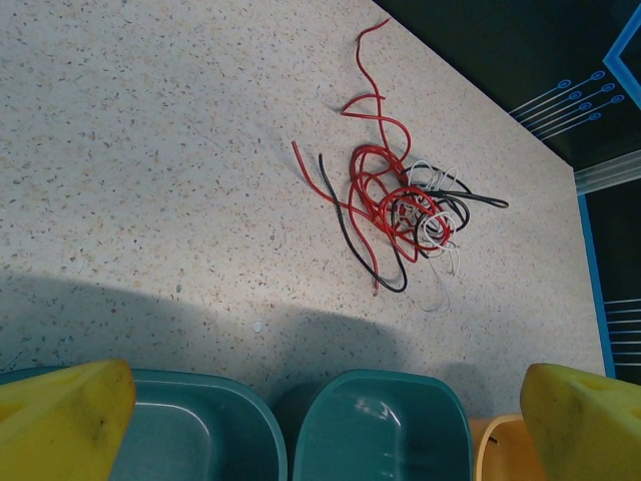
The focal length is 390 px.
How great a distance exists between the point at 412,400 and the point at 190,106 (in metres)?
0.291

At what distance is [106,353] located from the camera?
0.227 m

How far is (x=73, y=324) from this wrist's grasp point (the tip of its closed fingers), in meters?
0.191

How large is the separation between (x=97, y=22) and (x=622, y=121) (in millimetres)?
778

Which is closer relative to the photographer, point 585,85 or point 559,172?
point 585,85

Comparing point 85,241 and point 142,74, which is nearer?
point 85,241

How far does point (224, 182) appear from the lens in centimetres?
30.0

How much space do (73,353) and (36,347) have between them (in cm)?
1.8

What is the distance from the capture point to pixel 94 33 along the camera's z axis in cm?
26.6

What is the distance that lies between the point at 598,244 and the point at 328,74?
67.9 cm

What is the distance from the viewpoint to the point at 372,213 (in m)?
0.377

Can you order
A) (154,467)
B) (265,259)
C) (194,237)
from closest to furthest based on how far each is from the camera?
1. (154,467)
2. (194,237)
3. (265,259)

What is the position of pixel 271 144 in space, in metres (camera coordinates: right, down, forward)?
(-0.042, -0.082, 0.336)

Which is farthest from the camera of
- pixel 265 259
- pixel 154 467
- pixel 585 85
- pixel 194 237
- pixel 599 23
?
pixel 585 85

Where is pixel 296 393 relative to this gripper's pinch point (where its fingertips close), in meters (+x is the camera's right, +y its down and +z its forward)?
(-0.017, 0.071, 0.173)

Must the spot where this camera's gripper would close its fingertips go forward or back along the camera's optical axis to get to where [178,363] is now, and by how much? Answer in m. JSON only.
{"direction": "forward", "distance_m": 0.156}

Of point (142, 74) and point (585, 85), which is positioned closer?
point (142, 74)

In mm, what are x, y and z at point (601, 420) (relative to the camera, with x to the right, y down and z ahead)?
(50, 32, 68)

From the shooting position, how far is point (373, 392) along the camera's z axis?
320 mm

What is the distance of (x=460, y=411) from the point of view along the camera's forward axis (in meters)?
0.299

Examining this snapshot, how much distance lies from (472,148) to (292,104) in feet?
0.991

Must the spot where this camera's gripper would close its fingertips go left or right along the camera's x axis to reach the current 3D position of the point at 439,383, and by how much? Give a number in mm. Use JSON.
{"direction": "right", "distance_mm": 88}

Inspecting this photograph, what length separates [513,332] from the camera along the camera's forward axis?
1.629 ft

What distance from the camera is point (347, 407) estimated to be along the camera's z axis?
0.313 metres

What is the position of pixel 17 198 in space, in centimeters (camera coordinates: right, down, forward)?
(-17.2, -2.3, 21.8)

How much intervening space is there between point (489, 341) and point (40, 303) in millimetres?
441

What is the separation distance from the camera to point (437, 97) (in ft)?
1.715
